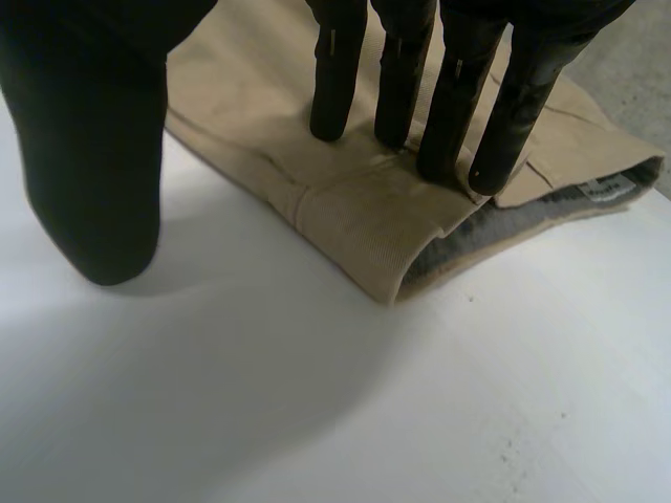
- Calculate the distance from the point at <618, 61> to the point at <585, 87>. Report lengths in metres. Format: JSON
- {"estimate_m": 0.044}
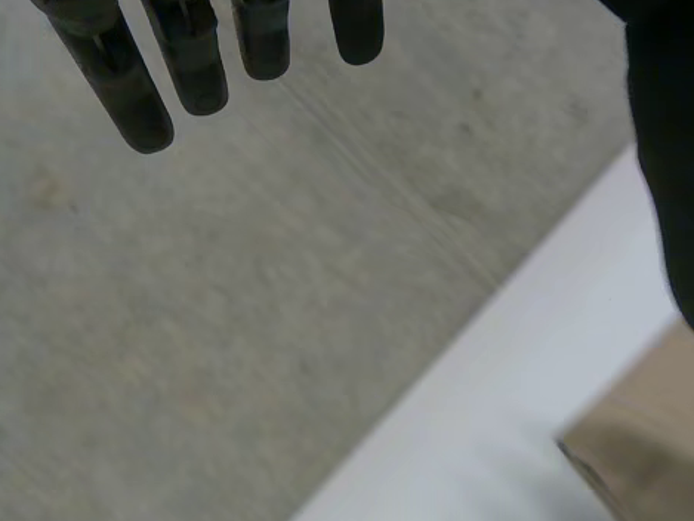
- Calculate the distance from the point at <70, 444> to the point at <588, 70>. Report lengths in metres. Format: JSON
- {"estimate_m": 0.674}
